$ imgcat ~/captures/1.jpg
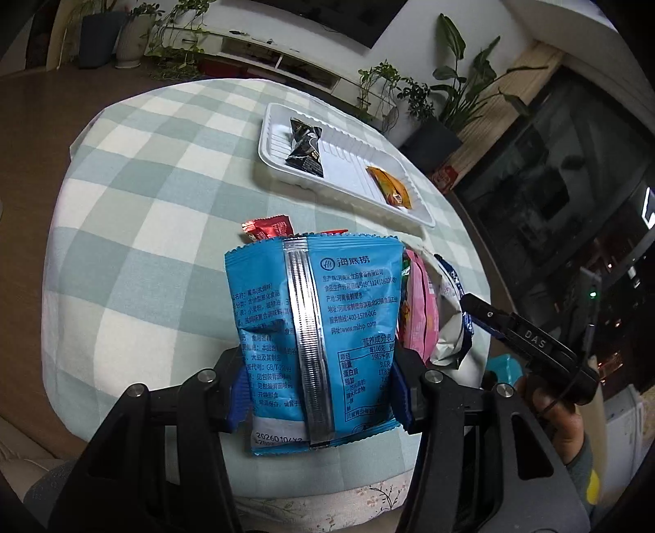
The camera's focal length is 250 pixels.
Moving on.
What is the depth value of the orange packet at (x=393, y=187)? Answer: roughly 37.3 cm
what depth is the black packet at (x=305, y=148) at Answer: roughly 28.3 cm
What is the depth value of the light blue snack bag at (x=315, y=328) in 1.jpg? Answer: roughly 8.7 cm
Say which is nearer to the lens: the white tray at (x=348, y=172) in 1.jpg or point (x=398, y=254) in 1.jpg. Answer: point (x=398, y=254) in 1.jpg
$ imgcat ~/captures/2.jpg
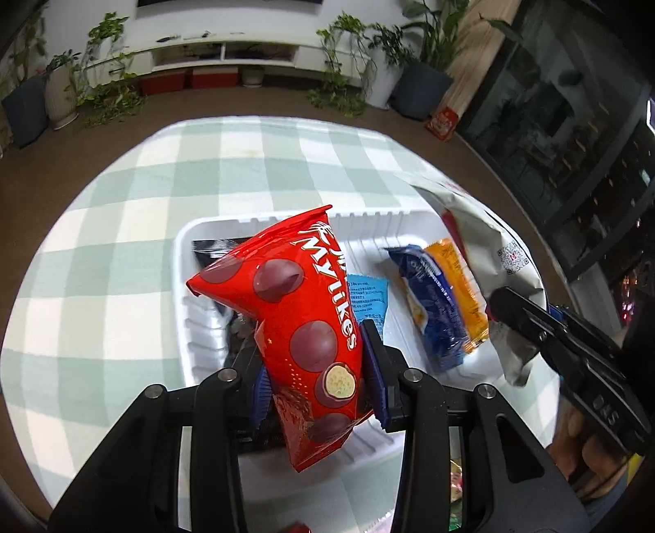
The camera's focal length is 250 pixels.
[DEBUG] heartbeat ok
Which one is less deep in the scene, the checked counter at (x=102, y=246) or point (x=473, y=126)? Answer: the checked counter at (x=102, y=246)
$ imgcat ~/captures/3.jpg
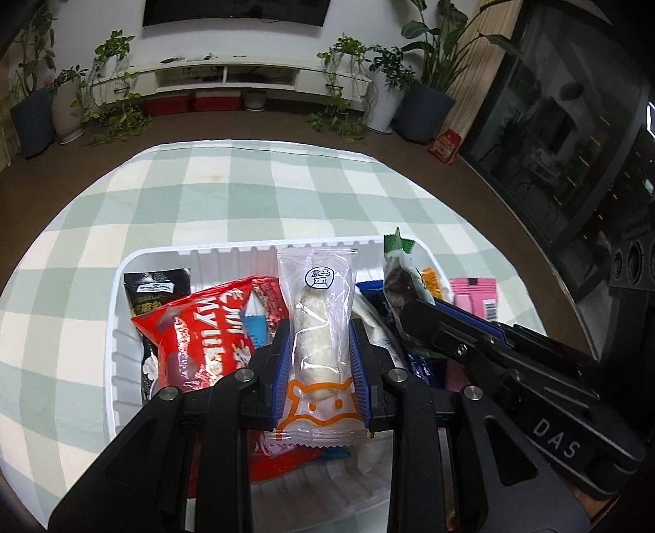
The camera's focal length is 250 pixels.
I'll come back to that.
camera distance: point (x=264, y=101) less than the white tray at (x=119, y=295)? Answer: no
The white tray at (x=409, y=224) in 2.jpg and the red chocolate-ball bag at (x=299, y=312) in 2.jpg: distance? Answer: roughly 21.3 cm
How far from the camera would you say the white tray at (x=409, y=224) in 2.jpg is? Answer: roughly 26.4 cm
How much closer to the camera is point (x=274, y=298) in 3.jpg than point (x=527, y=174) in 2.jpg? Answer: 150.3 cm
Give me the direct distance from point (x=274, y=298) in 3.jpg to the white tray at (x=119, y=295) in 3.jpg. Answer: roughly 11.3 cm
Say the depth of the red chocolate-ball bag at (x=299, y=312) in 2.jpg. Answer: roughly 9.0 cm
